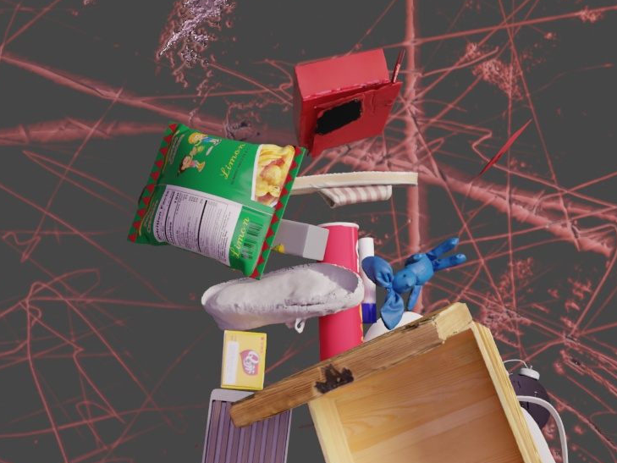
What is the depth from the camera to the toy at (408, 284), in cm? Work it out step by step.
Edge pixels: (365, 274), (458, 239)
True size across the line of sight ≈ 15.5 cm
Size in pixels = √((458 - 365)² + (274 - 239)²) = 99 px
Focal length ≈ 780 px
Depth = focal length × true size / size in pixels = 780 × 15.5 / 99 = 122.1 cm
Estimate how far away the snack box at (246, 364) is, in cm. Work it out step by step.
Edge pixels: (243, 331), (243, 390)
True size across the line of sight ≈ 8.8 cm
Size in pixels = 390 - 331 = 59 px
Depth = focal length × true size / size in pixels = 780 × 8.8 / 59 = 116.3 cm
